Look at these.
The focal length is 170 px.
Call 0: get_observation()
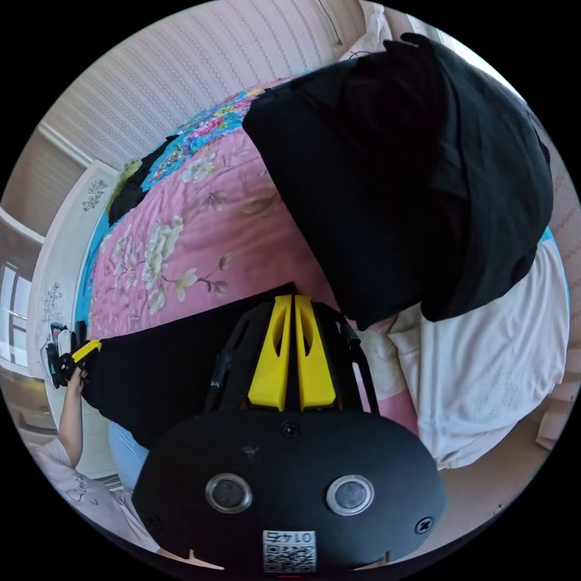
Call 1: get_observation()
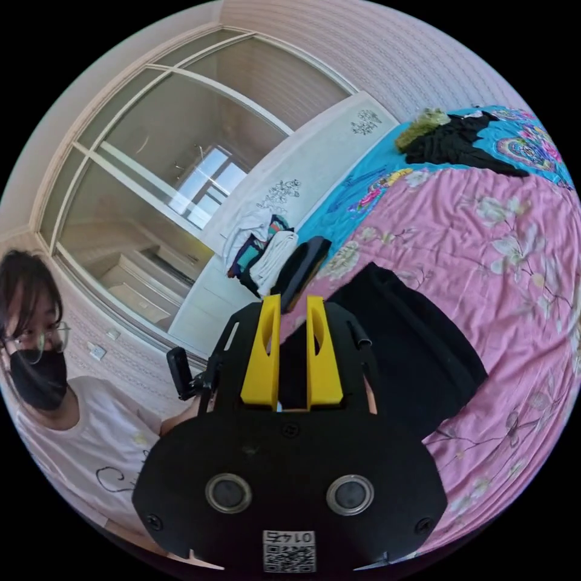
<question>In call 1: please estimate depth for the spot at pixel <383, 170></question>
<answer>about 785 millimeters</answer>
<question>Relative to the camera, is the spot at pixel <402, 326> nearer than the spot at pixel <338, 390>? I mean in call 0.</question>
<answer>no</answer>
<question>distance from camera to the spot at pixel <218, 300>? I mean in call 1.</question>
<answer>about 1426 millimeters</answer>
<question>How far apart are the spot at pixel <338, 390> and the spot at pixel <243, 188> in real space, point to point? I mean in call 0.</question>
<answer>about 381 millimeters</answer>
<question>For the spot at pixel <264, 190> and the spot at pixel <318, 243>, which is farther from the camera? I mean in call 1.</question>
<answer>the spot at pixel <264, 190></answer>
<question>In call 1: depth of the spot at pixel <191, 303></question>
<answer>about 1367 millimeters</answer>
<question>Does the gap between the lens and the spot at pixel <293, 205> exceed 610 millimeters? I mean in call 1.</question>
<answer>yes</answer>
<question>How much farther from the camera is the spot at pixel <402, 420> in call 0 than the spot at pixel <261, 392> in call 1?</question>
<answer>88 millimeters</answer>
